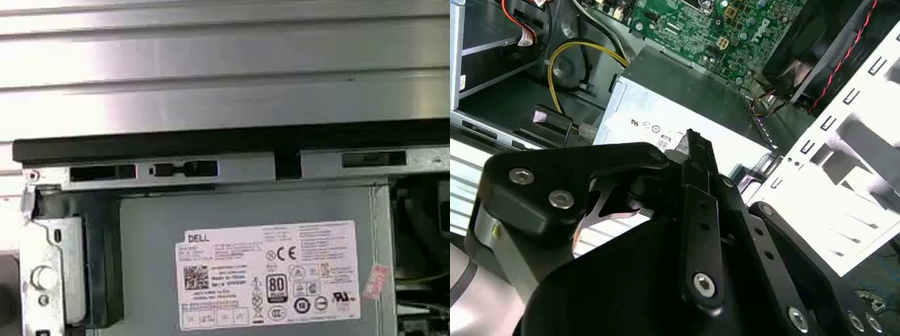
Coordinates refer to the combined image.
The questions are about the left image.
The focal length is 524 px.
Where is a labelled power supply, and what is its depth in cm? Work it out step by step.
Pixel: (241, 286)
Opposite edges: (121, 286), (370, 271)
Apparent size = √((370 - 121)² + (286 - 271)²) = 249 px
True size ≈ 10.6 cm
Depth = focal length × true size / apparent size = 524 × 10.6 / 249 = 22.3 cm
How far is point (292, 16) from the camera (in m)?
0.387
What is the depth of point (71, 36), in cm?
38.3
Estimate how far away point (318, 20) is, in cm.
38.8
